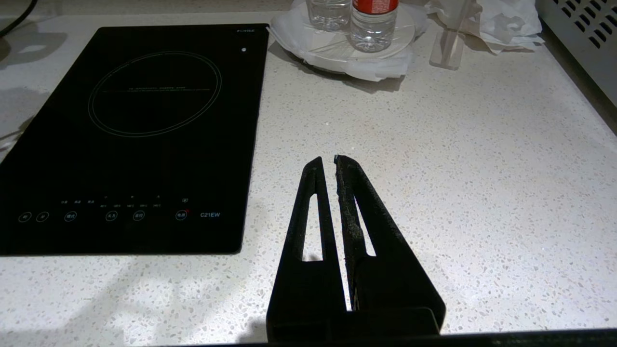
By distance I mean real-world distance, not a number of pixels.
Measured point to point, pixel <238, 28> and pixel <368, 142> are 12.9 in apart.
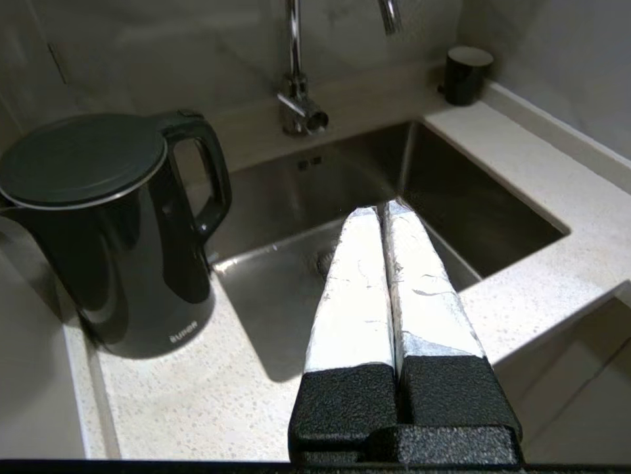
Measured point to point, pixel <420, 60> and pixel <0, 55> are 28.8 in apart.
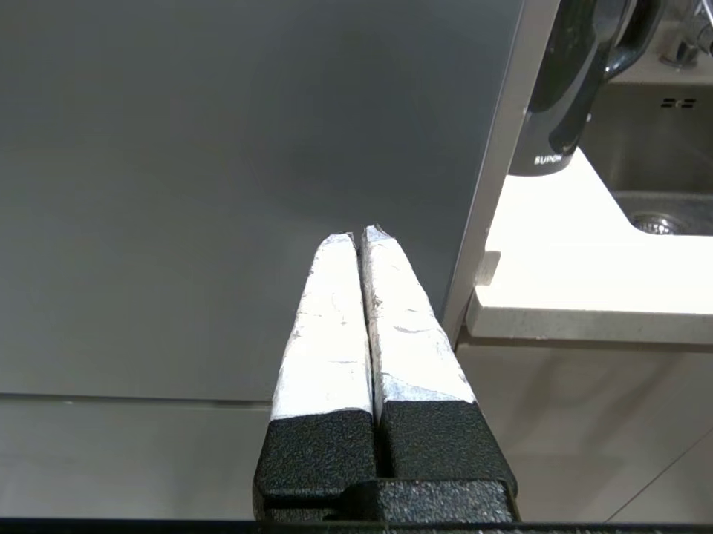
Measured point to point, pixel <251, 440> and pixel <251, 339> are 5.4 in apart.
